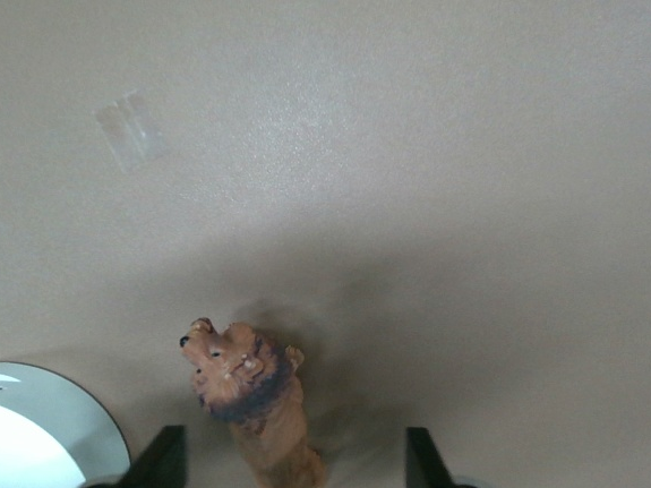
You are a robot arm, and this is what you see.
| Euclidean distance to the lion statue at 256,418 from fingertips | 23 millimeters |
